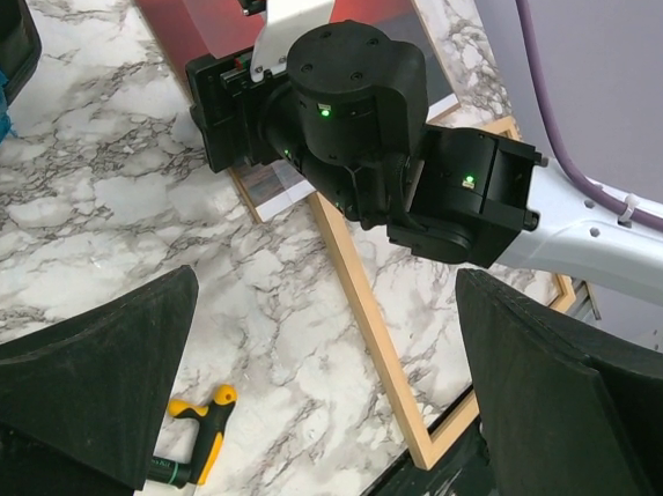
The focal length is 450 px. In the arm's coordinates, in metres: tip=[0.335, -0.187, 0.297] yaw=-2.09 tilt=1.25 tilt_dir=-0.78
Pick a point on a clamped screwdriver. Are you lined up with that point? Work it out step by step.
Clamped screwdriver: at (212, 417)
Going straight down, the gripper lands at: (127, 324)
Error right in the image ≈ 0.072 m
Error up in the image ≈ -0.074 m
Image right, in the arm's axes = (cos(yaw), sin(yaw)) = (cos(-2.09), sin(-2.09)) = (-0.496, -0.868)
Image up, in the arm's axes = (-sin(yaw), cos(yaw)) = (0.868, -0.496)
Move = error right × image right + error up × image up = 0.072 × (-0.496, -0.868) + (-0.074) × (0.868, -0.496) = (-0.100, -0.026) m
New position = tip + move = (0.335, -0.187) + (-0.100, -0.026) = (0.235, -0.213) m
Distance to move = √((-0.100)² + (-0.026)²) = 0.103 m
Lined up (within 0.02 m)? 0.103 ≥ 0.02, so no
